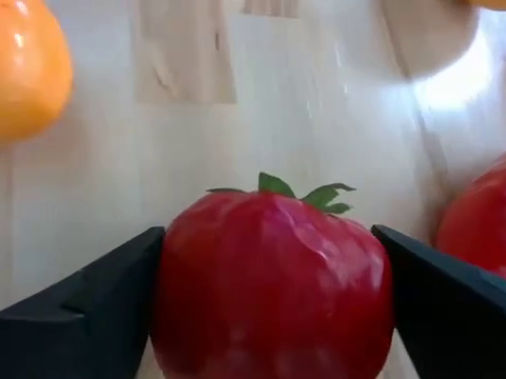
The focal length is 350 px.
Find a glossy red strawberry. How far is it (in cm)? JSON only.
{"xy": [271, 283], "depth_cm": 7.3}
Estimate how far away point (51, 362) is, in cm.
5.2
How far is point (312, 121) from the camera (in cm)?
16.4
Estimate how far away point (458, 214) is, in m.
0.15
